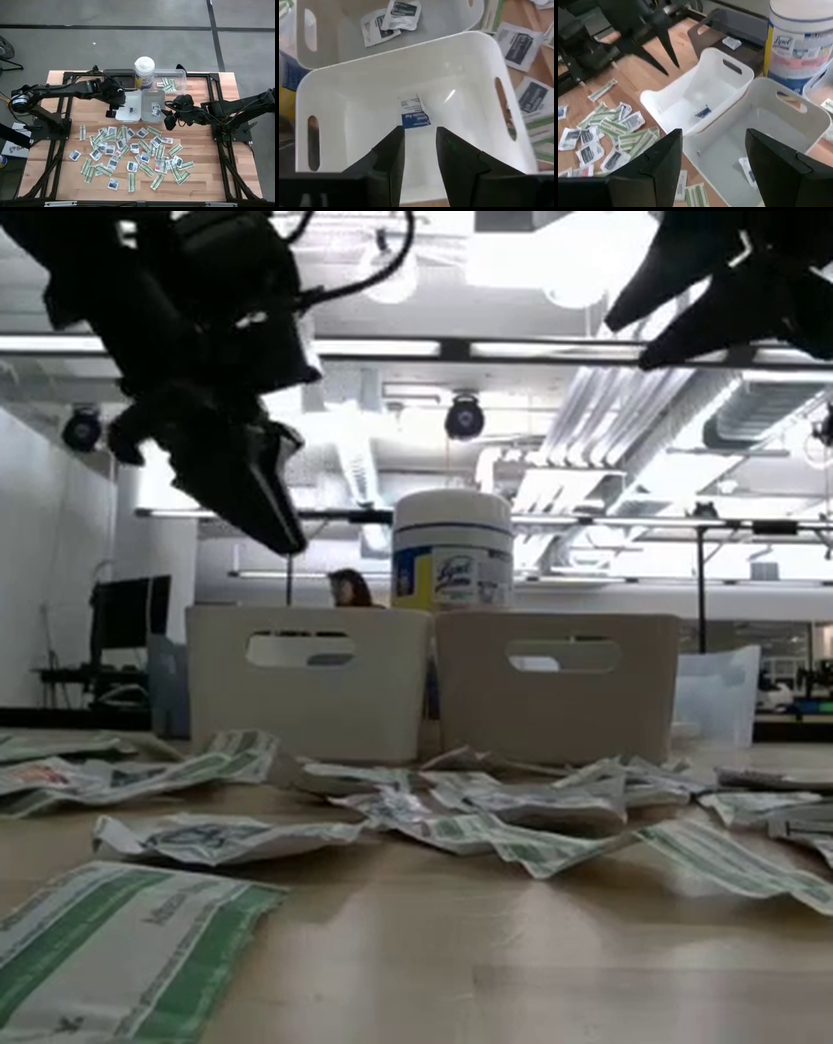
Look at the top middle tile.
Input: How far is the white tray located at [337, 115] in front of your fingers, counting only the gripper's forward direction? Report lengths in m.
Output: 0.122 metres
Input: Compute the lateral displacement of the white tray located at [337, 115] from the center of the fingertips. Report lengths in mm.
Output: left by 100 millimetres
